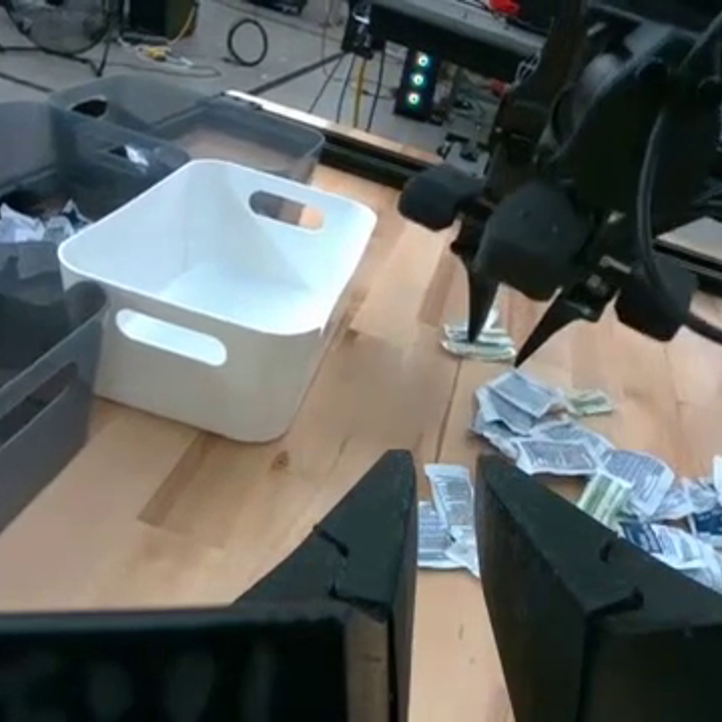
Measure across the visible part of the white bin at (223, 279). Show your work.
Physical size ~ 14.7 cm
Edge pixels: (63, 243), (326, 331)
Size in the image = sqrt((326 - 63)**2 + (331 - 243)**2) = 277 px
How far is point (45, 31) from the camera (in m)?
3.338
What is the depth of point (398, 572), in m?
0.068
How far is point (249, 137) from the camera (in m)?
0.685
